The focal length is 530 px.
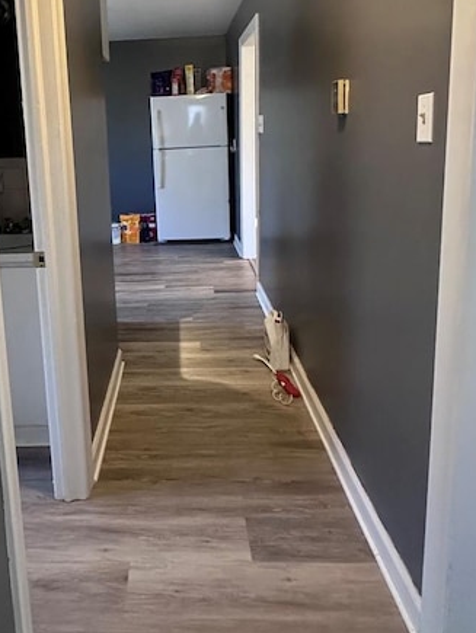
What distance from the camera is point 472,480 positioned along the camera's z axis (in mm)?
1368

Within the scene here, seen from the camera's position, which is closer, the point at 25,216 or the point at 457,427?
the point at 457,427

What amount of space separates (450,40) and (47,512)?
191 centimetres

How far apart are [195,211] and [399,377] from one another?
4486mm

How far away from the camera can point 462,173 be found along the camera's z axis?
1147 millimetres

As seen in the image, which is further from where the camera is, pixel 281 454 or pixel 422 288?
pixel 281 454

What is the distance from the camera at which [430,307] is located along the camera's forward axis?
1375 mm

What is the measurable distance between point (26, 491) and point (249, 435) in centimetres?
94

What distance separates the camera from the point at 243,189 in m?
5.24

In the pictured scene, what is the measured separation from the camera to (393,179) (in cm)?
150

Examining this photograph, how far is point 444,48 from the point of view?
3.77 feet

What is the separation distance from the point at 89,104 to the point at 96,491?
154 centimetres

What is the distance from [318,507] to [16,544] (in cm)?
117

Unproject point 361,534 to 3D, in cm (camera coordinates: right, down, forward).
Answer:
(37, 67, 196)

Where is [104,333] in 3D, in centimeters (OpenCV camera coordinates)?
(-65, 7, 252)

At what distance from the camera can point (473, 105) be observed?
42.3 inches

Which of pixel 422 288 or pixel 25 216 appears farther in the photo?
pixel 25 216

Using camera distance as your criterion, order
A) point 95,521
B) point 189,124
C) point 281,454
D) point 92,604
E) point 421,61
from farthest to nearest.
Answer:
1. point 189,124
2. point 281,454
3. point 95,521
4. point 92,604
5. point 421,61

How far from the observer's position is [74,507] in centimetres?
200

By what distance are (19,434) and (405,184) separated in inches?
71.3

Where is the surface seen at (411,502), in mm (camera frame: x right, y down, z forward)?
(440, 466, 1625)

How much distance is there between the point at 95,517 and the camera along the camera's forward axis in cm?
196

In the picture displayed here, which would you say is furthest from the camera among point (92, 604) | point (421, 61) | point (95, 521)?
point (95, 521)
